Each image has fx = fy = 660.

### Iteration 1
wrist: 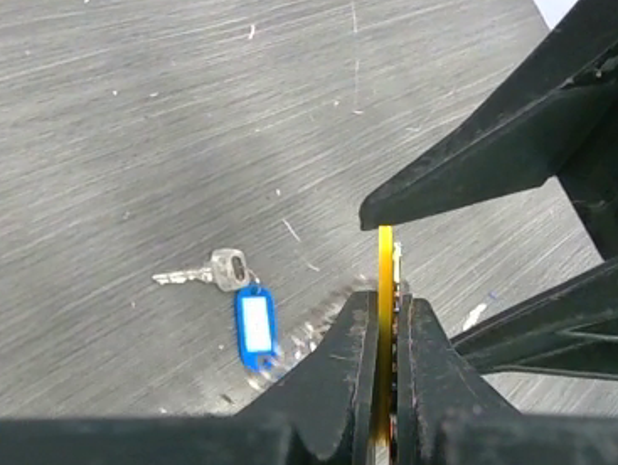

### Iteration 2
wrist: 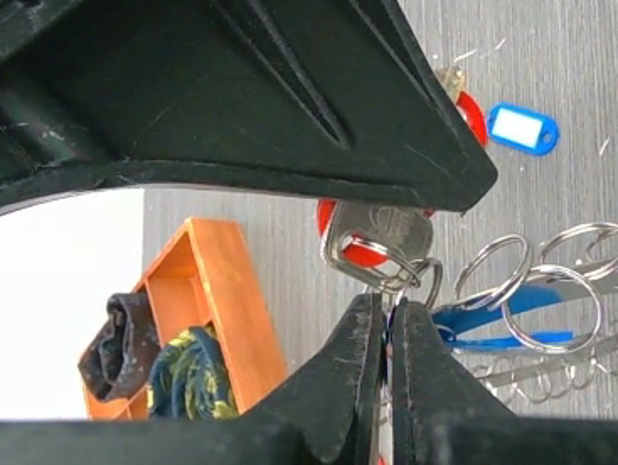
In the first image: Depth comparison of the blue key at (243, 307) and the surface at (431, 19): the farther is the surface at (431, 19).
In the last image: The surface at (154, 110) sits 4.4 inches from the camera.
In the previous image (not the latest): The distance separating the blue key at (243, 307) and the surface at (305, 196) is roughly 3.5 inches.
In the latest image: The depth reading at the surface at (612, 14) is 12.8 inches.
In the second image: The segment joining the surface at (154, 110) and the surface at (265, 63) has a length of 0.9 inches.
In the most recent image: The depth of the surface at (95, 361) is 24.7 inches.
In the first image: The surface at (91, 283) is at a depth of 13.6 inches.
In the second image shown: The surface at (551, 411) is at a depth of 13.4 inches.
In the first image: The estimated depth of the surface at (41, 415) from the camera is 12.5 inches.
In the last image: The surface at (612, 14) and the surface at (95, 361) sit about 20.4 inches from each other.
